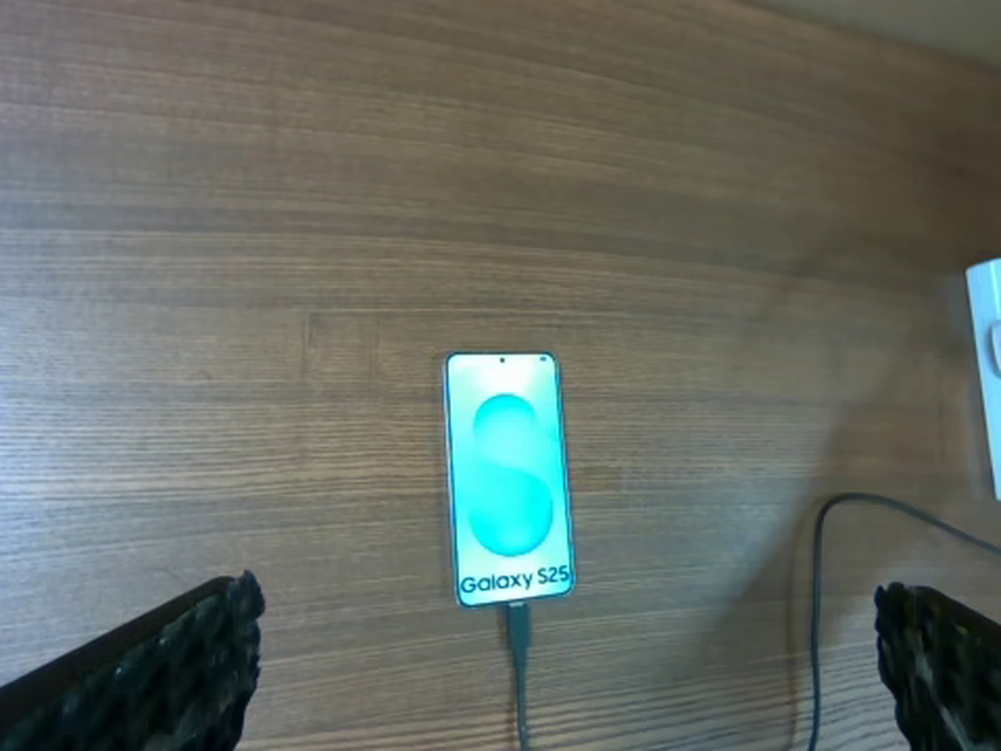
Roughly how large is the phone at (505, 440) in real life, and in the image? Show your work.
Real size ≈ 14.4 cm
Opposite edges: (499, 352), (516, 600)
Size in the image = √((516 − 499)² + (600 − 352)²) = 249 px
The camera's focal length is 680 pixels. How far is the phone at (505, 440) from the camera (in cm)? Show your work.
Depth = focal length × real size / size in the image = 680 × 14.4 / 249 = 39.3 cm
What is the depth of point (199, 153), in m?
0.373
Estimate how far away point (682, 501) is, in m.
0.443
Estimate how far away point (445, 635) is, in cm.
37.3
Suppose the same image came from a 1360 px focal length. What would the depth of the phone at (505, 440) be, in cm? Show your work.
Depth = focal length × real size / size in the image = 1360 × 14.4 / 249 = 78.7 cm
